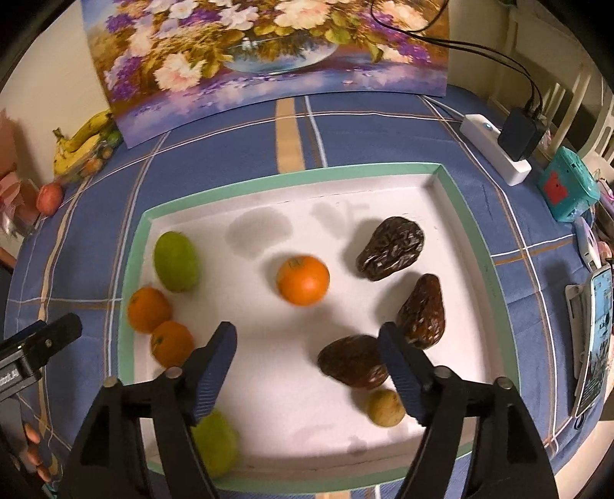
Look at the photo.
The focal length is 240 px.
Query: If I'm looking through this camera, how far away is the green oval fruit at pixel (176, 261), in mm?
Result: 157
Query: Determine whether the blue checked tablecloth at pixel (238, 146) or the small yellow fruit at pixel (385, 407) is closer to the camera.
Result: small yellow fruit
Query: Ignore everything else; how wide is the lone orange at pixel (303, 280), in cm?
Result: 3.6
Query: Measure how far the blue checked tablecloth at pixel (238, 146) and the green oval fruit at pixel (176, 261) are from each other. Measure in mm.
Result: 167
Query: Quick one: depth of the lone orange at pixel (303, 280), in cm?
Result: 14.8
